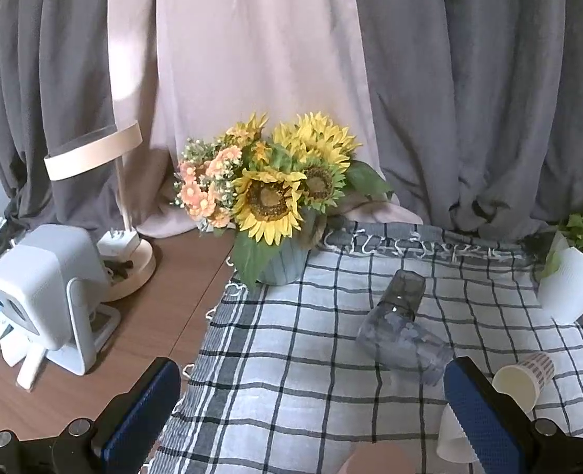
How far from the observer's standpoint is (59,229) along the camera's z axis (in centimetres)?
39.3

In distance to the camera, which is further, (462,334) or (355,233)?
(355,233)

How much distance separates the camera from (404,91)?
0.473 meters

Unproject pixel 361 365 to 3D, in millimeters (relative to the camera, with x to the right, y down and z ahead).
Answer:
(94, 172, 401)

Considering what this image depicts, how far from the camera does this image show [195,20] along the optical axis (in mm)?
429

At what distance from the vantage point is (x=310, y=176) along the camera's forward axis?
1.292ft

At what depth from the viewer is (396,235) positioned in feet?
2.027

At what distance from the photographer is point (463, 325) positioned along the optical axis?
0.447 m

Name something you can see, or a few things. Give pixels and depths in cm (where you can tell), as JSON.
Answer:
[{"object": "dark glass", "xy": [402, 290]}, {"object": "white cup", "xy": [452, 436], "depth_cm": 25.8}, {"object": "paper cup", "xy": [525, 376], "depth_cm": 28.5}, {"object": "clear bluish glass", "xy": [402, 334]}, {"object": "white pot", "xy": [574, 279], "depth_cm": 37.5}, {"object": "blue pot", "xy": [287, 265], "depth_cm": 52.1}]

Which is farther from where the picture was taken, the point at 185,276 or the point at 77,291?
the point at 185,276

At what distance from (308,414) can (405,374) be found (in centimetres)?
13.2

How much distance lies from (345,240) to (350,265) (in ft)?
0.195

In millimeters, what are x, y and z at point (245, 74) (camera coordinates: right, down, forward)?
(-81, -276, 494)

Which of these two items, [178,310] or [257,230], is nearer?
[257,230]

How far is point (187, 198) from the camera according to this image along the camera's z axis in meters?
0.384

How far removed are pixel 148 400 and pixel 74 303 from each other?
1.214 ft

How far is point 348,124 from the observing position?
529 mm

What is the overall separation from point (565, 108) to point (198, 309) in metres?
0.755
